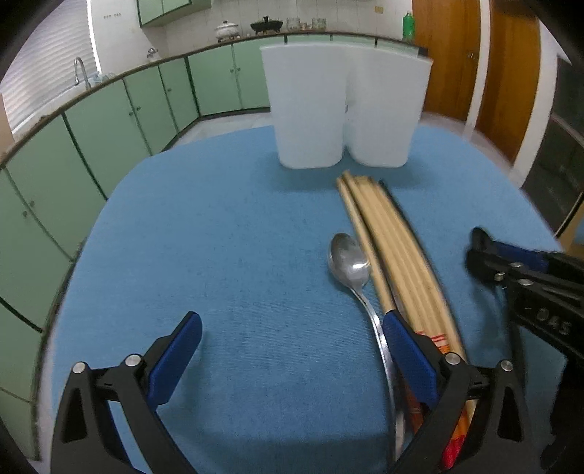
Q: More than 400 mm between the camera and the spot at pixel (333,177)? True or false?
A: false
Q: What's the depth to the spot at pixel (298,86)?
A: It's 147 mm away.
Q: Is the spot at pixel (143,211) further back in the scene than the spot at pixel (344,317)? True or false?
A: true
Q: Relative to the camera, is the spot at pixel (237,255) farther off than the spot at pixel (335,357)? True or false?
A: true
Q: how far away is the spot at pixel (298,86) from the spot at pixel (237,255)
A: 142 mm or so.
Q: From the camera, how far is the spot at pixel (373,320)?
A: Approximately 112 mm.
